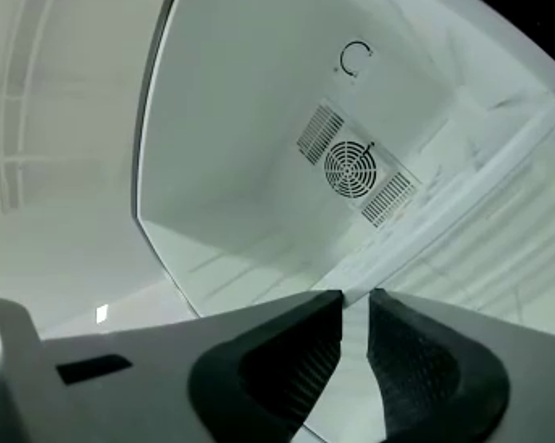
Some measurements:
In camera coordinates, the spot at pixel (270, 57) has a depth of 234 mm.
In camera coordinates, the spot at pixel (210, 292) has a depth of 329 mm.
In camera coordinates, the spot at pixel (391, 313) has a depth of 85 mm.
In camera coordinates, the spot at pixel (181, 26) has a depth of 165 mm.
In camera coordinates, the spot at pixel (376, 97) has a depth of 251 mm.
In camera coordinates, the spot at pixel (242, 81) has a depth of 247 mm.
